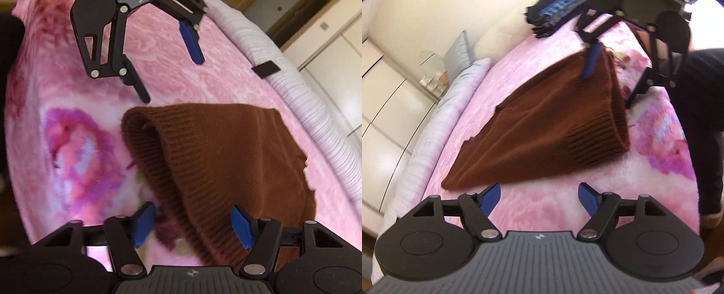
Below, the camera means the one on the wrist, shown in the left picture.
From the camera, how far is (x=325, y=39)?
1.538 m

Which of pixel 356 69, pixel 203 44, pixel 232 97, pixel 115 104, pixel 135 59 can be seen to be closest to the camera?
pixel 115 104

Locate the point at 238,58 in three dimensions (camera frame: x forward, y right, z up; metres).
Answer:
(0.736, 0.218, 0.354)

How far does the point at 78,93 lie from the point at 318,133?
889 mm

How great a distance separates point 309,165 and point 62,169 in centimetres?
60.0

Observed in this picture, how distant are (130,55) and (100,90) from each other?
0.339 ft

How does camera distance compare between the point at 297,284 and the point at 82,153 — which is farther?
the point at 82,153

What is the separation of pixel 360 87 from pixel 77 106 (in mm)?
2346

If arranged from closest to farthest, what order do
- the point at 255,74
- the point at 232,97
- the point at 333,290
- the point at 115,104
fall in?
the point at 333,290 → the point at 115,104 → the point at 232,97 → the point at 255,74

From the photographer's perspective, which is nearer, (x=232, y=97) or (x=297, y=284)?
(x=297, y=284)

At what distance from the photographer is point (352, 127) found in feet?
5.123

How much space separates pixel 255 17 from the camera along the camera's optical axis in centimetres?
275.2

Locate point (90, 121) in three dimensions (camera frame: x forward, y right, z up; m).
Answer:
(0.160, -0.075, 0.022)

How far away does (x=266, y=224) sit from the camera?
0.083 m

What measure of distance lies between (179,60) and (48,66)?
244mm

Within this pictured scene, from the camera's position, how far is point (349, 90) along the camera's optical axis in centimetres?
151.5

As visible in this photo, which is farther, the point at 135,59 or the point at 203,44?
the point at 203,44

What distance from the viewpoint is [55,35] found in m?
0.193

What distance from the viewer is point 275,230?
0.077 meters

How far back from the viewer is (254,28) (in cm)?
93.1

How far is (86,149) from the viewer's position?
0.145 metres

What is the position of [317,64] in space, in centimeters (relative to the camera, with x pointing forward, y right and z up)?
(169.0, 140.9, 90.7)

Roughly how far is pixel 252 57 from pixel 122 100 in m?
0.873
